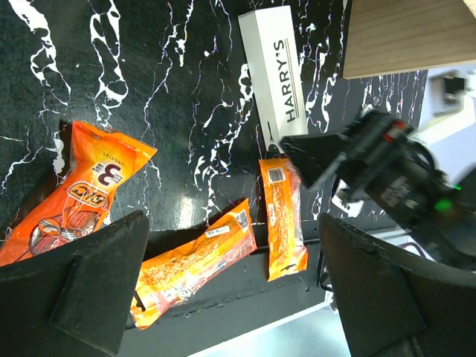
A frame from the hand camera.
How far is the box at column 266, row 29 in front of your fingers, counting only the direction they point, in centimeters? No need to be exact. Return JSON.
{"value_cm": 25}
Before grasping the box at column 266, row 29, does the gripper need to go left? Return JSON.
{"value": false}
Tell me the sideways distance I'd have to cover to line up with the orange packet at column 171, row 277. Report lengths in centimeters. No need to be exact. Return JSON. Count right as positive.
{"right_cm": -7}
